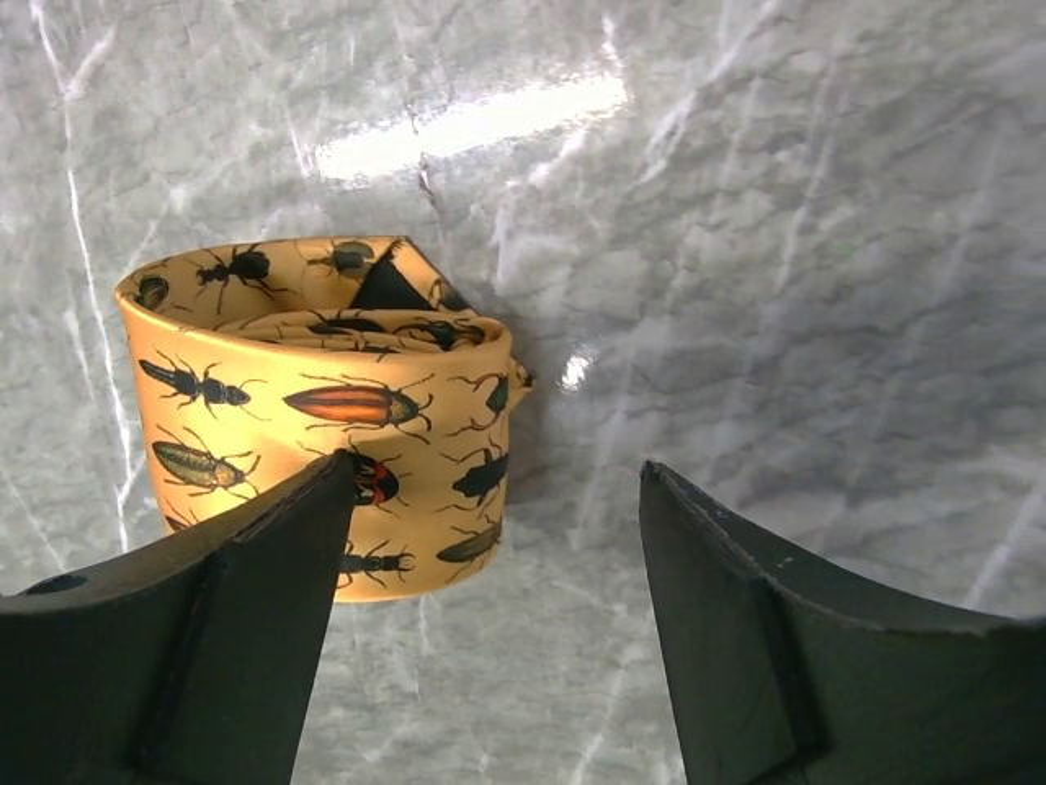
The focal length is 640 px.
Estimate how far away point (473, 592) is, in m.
0.218
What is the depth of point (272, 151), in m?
0.180
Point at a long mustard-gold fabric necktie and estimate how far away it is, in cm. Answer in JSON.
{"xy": [281, 352], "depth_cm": 13.3}
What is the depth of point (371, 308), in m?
0.182
